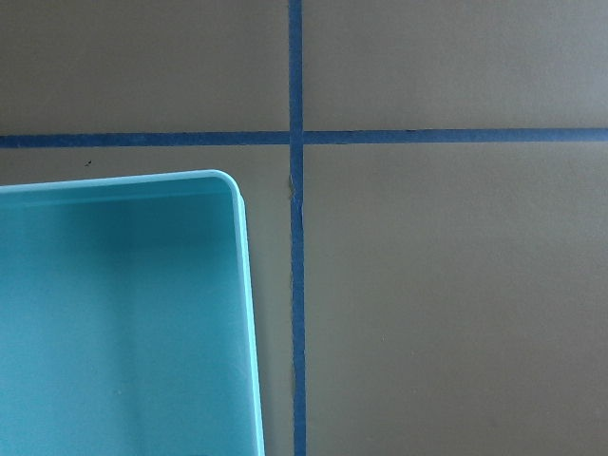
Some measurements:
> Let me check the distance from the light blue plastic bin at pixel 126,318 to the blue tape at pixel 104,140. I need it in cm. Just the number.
14.1
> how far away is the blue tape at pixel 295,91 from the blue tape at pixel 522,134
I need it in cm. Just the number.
18.3
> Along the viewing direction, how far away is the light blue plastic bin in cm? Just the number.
34.8
